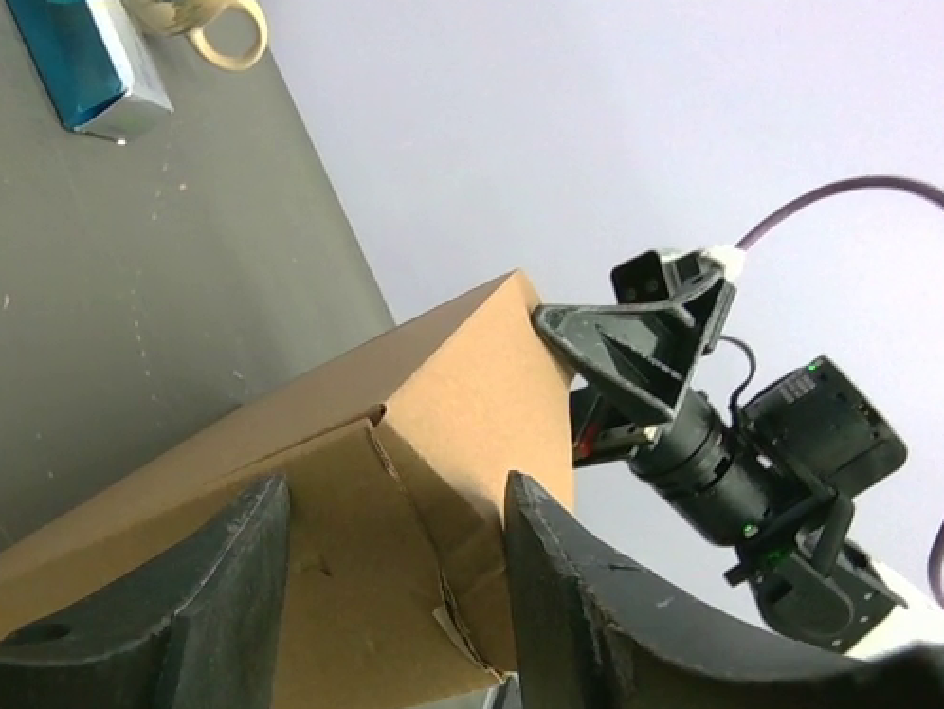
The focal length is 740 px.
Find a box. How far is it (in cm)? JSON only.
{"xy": [88, 50], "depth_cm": 38.6}
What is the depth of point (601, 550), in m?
0.103
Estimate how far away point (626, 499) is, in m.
0.789
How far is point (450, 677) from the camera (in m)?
0.160
